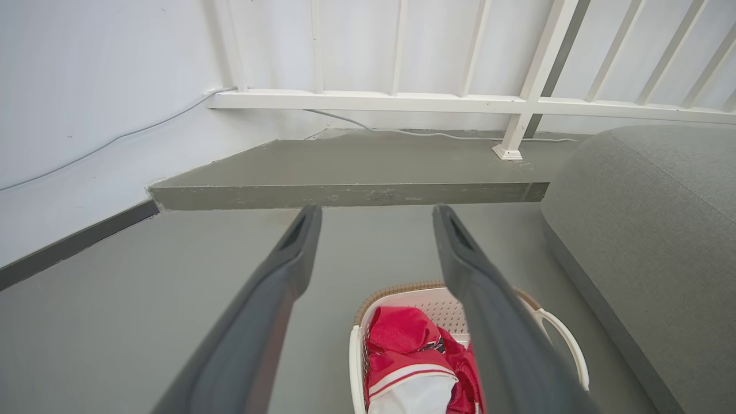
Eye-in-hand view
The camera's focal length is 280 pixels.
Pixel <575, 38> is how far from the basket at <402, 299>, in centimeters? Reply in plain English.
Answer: The real-world distance between the basket at <402, 299> and pixel <575, 38> is approximately 99.2 cm.
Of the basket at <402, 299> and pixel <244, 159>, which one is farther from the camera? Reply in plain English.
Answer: Comparing how far pixel <244, 159> and the basket at <402, 299> are from the camera, the farther is pixel <244, 159>.
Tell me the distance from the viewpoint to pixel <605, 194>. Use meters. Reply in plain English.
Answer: Along the camera's viewing axis, pixel <605, 194> is 0.476 m out.
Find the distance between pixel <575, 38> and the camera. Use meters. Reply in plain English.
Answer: Seen from the camera, pixel <575, 38> lies at a depth of 0.864 m.
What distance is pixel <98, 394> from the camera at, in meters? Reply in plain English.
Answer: Pixel <98, 394> has a depth from the camera of 0.413 m.
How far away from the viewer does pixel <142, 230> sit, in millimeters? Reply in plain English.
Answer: Looking through the camera, pixel <142, 230> is about 673 mm away.
